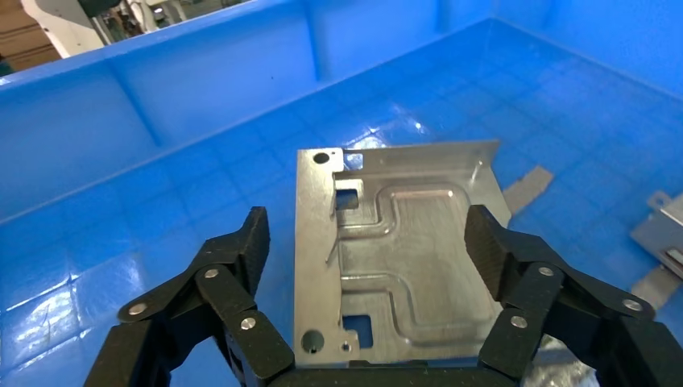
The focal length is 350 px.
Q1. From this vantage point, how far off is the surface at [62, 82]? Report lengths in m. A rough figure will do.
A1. 0.20 m

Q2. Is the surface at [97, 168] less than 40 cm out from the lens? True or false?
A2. True

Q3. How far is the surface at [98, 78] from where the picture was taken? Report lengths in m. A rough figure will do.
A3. 0.21 m

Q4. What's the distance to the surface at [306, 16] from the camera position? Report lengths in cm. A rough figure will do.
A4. 25 cm

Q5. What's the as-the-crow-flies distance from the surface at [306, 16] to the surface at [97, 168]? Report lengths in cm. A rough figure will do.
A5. 18 cm

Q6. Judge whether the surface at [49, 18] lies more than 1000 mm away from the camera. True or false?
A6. True

